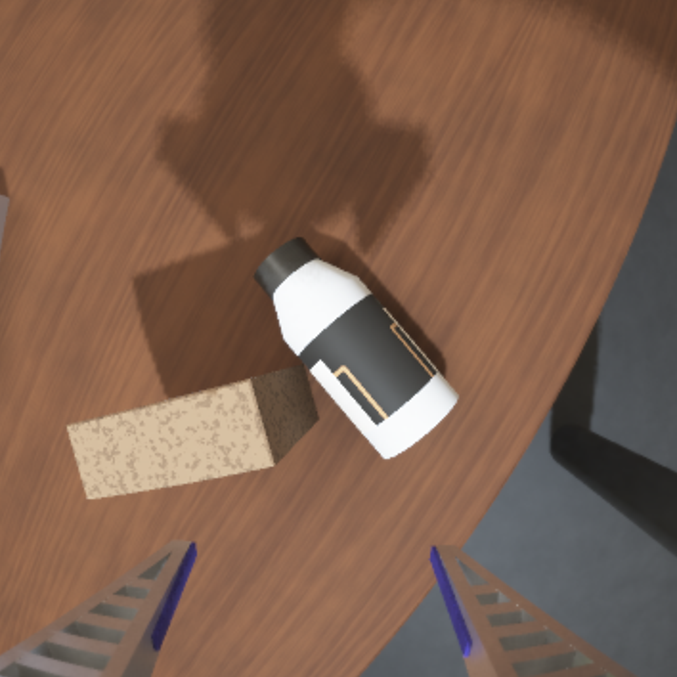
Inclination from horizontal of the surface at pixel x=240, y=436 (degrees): 0
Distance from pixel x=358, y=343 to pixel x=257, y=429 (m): 0.065
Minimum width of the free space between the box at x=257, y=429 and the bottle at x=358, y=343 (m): 0.004
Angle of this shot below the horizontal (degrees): 84
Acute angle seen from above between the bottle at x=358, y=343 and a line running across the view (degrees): 50
